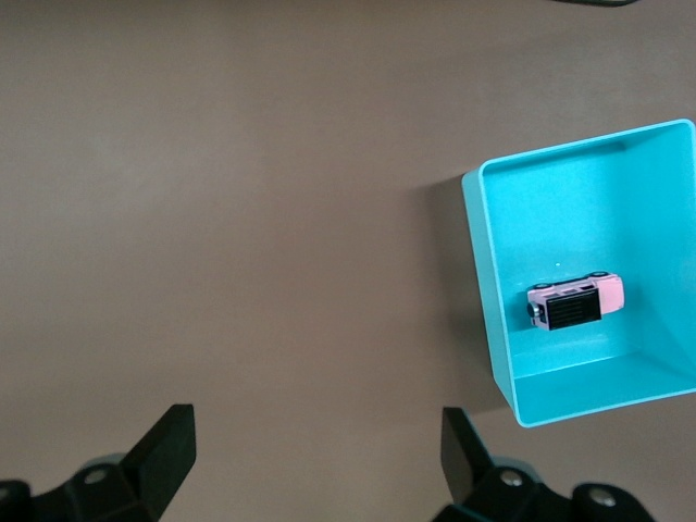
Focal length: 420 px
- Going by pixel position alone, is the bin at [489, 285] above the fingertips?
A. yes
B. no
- A
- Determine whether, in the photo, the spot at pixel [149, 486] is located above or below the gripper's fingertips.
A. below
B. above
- A
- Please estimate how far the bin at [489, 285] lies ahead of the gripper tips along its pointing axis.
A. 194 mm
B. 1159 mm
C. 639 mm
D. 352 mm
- D
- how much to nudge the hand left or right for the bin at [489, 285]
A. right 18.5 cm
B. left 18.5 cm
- A
